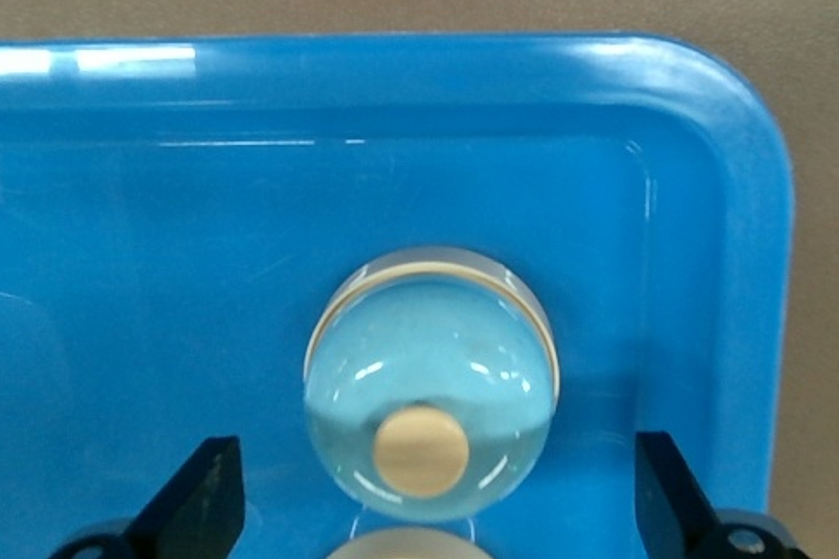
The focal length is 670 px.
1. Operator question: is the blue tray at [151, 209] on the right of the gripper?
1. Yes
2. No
2
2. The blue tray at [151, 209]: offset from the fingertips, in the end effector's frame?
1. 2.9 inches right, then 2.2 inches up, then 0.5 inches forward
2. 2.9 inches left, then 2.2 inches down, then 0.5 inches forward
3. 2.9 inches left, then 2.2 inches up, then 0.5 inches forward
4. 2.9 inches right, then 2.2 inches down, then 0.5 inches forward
3
